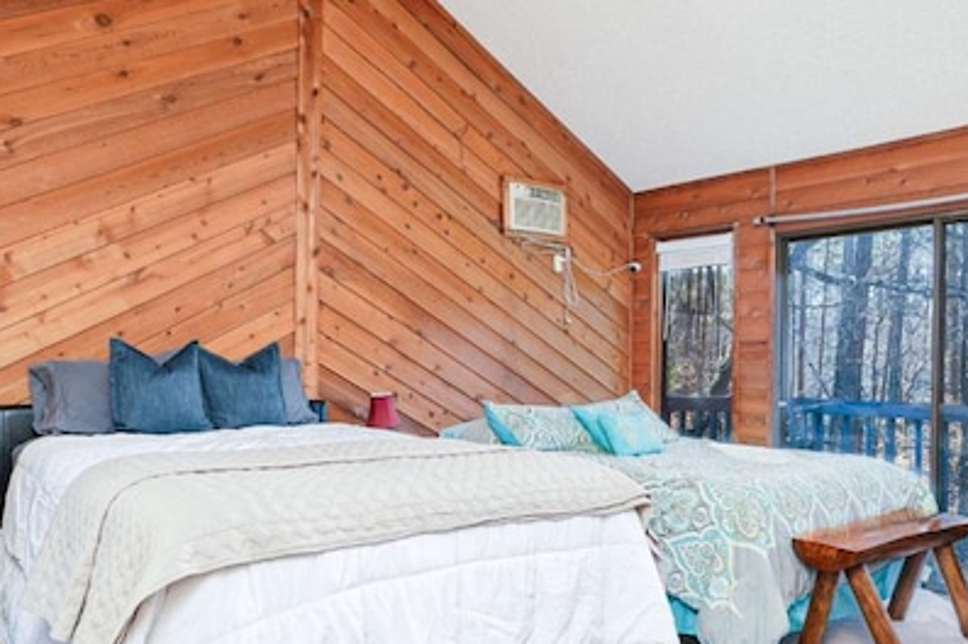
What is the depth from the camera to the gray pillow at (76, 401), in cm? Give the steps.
Edge pixels: (29, 395), (111, 396)
Real size across the line of sight ≈ 31.8 cm
Size in the image = sqrt((111 - 29)^2 + (396 - 395)^2) = 82 px
Focal length ≈ 830 px
Depth = focal length * real size / size in the image = 830 * 31.8 / 82 = 321.9 cm
